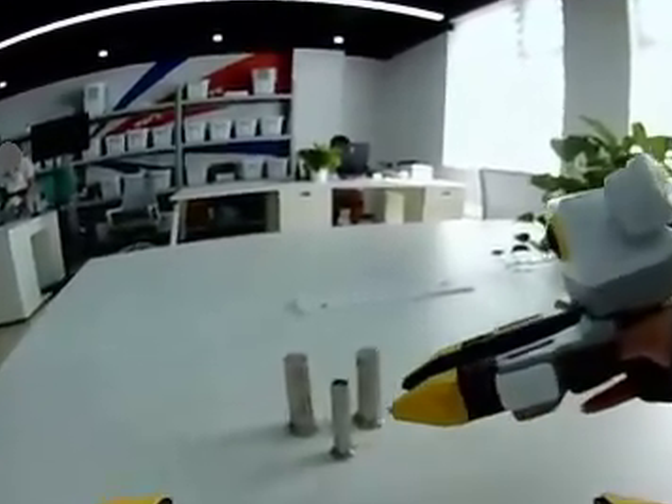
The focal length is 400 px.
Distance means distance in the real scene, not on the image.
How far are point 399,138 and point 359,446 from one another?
553.0 cm

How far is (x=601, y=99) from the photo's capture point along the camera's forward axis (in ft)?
7.321

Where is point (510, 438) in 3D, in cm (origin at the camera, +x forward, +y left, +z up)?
(27.2, -14.0, -14.6)

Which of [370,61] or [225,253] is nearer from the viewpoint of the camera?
[225,253]

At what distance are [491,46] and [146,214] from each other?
4.141 m

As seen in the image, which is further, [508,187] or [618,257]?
[508,187]

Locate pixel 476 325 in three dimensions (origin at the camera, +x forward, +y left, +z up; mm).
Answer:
(490, -182, -92)

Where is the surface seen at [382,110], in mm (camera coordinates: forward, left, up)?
(5711, -644, 2138)

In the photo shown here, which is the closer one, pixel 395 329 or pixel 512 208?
pixel 395 329

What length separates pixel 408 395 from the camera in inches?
8.66

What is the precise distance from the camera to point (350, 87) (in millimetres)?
5514

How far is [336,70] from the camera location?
5434mm

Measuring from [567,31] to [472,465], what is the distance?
3.336 meters

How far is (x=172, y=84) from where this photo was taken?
4.879m

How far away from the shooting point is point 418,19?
4572 millimetres

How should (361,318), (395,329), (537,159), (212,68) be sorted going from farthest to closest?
(212,68) > (537,159) > (361,318) > (395,329)

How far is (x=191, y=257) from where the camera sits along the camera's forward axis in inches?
34.91

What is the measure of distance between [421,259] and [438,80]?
437.4 cm

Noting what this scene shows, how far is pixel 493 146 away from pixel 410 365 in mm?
3779

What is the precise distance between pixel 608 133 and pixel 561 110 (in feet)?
8.474

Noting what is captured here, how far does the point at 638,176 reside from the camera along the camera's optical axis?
0.153m

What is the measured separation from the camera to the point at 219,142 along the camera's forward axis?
4819 millimetres

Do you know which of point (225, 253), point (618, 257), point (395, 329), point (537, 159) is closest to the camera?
point (618, 257)
